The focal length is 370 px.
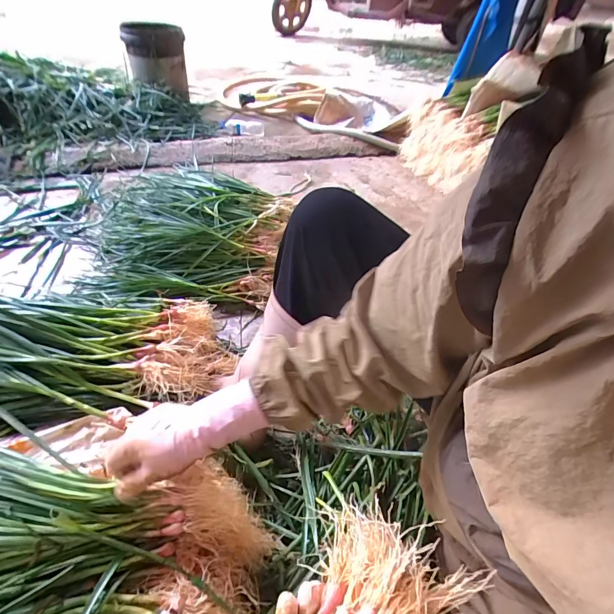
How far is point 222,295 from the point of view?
98.0 centimetres

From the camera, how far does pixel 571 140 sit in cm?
17.1

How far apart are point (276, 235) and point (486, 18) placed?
1.230m

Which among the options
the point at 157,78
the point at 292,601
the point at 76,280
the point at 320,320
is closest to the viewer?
the point at 292,601

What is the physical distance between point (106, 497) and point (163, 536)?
0.091 m

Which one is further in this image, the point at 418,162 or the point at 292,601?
the point at 418,162

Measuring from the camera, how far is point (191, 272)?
3.297ft

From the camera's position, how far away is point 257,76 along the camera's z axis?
1975 millimetres

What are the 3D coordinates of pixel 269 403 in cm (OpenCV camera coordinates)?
(-4.2, 10.6, 40.5)

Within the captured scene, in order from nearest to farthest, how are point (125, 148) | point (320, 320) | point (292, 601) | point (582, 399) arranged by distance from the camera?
point (582, 399) → point (292, 601) → point (320, 320) → point (125, 148)

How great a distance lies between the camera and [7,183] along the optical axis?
125.7cm

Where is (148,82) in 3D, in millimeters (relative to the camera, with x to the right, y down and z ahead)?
(-675, -957, 1572)

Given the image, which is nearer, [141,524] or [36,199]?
[141,524]

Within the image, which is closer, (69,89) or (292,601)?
(292,601)

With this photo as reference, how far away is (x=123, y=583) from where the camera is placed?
44.8 centimetres

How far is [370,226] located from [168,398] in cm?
45.6

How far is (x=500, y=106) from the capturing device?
1297mm

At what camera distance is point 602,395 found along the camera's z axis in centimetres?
19.0

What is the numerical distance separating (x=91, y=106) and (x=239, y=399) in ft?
5.067

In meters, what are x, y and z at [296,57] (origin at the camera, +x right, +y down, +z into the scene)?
(-0.065, -1.502, 2.222)

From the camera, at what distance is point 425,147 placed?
1.499 meters

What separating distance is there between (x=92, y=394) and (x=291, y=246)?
0.435 metres

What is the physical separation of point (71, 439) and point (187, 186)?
0.721 meters
